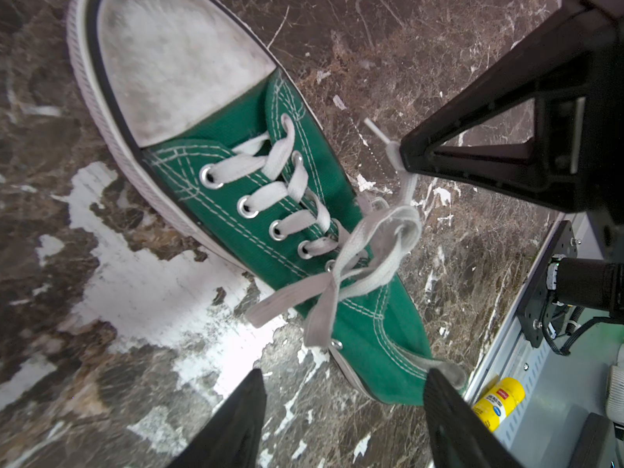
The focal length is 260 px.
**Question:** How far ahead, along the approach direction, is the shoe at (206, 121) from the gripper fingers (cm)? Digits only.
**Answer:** 5.2

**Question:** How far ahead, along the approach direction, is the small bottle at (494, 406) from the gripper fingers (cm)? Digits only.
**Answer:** 10.7

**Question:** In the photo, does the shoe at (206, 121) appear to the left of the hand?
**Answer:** Yes

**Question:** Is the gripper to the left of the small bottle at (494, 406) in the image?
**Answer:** Yes

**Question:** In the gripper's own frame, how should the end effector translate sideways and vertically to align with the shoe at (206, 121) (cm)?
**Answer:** left by 5.3; up by 7.8

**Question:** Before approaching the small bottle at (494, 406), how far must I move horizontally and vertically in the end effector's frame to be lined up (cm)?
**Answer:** right by 16.3; down by 18.9

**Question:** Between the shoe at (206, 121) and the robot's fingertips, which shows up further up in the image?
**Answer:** The shoe at (206, 121)

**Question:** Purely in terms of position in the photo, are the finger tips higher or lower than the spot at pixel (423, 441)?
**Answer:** Higher

